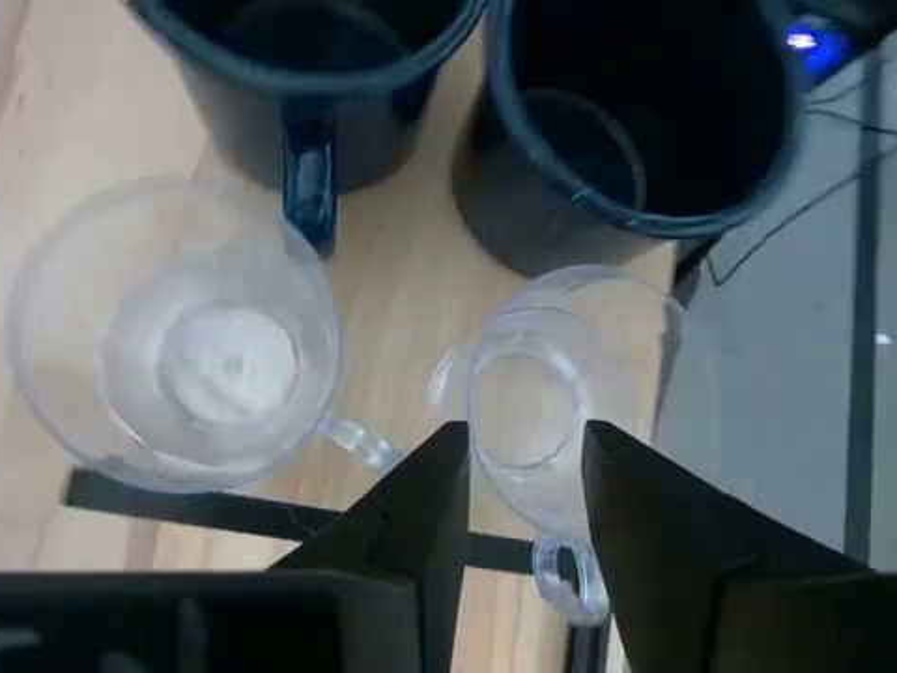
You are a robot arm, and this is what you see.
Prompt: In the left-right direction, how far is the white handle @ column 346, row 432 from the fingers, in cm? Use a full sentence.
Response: The sideways correction needed to align the end effector with the white handle @ column 346, row 432 is 6.0 cm to the left.

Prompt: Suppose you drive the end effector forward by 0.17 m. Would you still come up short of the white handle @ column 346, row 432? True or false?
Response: False

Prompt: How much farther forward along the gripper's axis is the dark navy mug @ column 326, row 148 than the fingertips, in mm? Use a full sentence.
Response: The approach depth from the fingertips to the dark navy mug @ column 326, row 148 is about 79 mm.

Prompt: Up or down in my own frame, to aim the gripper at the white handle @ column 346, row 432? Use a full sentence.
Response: To aim directly at the white handle @ column 346, row 432, the end effector must shift, in its own frame, down.

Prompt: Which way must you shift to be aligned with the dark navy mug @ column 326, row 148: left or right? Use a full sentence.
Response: In the photo, the dark navy mug @ column 326, row 148 is found to the left of the gripper.

